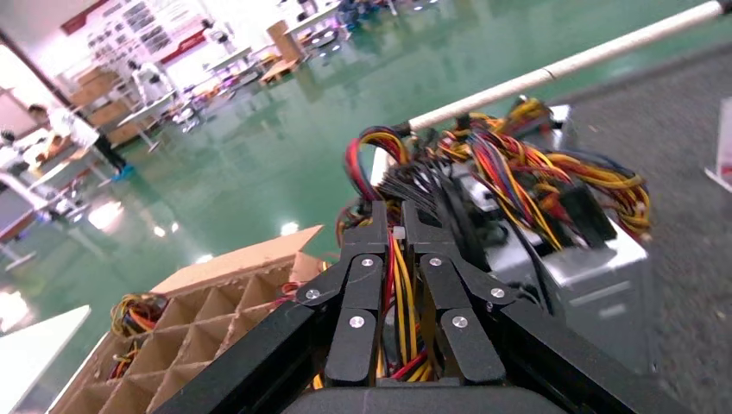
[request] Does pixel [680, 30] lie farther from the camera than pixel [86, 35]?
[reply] No
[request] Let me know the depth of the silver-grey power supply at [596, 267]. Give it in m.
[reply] 0.274 m
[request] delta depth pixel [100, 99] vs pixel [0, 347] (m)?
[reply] 5.938 m
